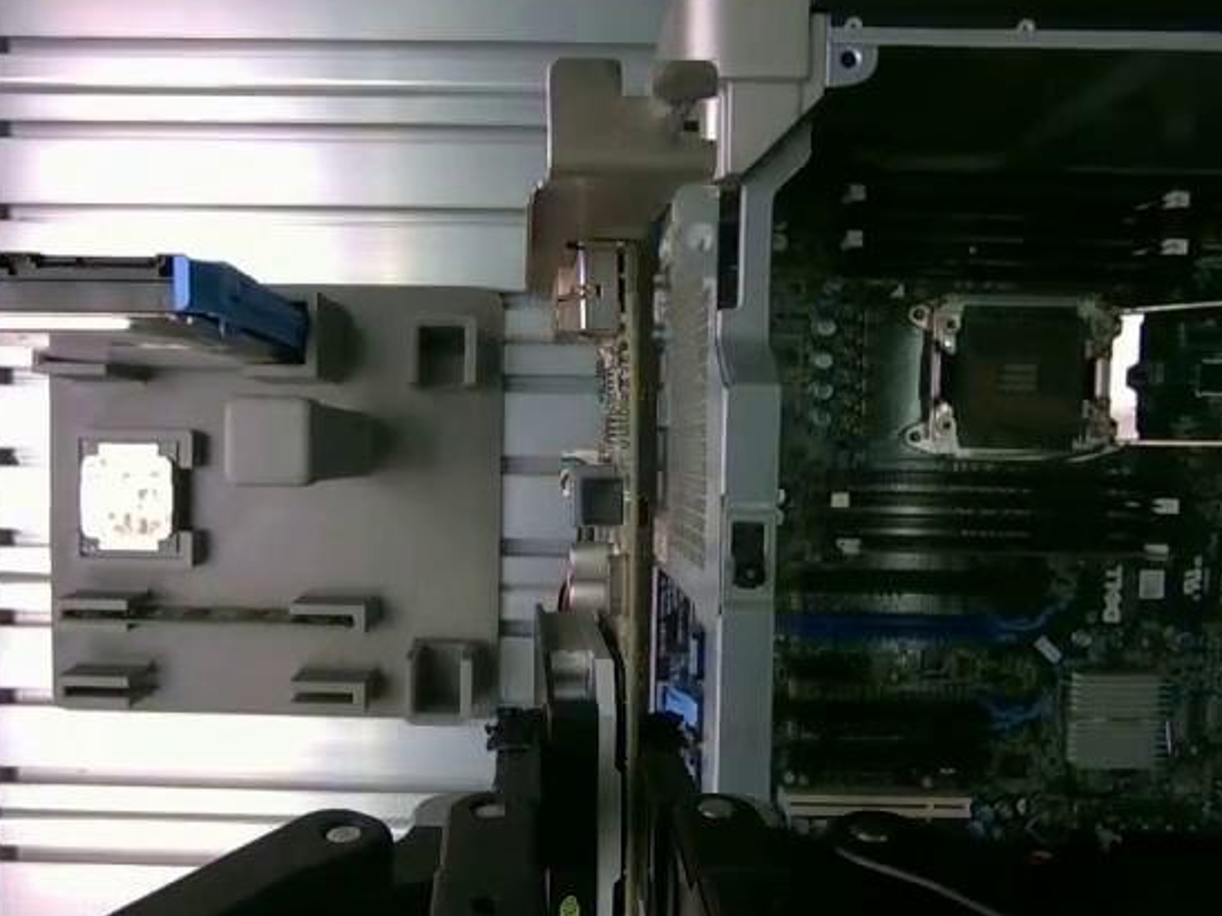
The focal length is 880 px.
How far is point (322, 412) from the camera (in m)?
0.305
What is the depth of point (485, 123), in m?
0.422
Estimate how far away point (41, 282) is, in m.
0.274
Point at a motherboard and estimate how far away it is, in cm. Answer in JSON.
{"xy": [1015, 599], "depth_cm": 40.9}
